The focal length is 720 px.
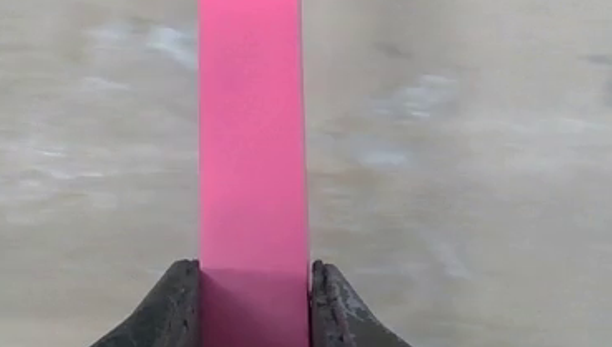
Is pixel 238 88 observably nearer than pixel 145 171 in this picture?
Yes

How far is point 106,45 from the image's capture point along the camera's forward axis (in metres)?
0.236

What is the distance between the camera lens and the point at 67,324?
242 millimetres

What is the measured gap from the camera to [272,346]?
0.422ft

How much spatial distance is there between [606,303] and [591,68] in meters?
0.073

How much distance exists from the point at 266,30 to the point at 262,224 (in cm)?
3.7

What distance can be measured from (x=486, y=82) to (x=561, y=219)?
4.9cm

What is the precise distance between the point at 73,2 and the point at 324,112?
0.091 meters

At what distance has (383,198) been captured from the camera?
23.3 centimetres

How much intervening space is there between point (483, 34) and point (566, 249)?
0.073m

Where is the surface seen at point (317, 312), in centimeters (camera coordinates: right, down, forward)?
(0.2, 2.2, 11.6)

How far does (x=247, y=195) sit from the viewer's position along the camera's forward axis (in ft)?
0.429

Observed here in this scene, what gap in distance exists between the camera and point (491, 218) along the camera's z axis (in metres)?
0.232

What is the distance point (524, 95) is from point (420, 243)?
0.187 feet

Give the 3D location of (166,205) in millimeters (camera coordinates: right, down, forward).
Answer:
(-46, 10, 237)

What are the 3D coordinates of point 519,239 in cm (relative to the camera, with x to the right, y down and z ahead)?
(6.7, 2.1, 23.1)

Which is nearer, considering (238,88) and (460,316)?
(238,88)

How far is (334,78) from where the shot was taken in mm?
232

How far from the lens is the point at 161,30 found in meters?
0.234

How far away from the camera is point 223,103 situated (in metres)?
0.134
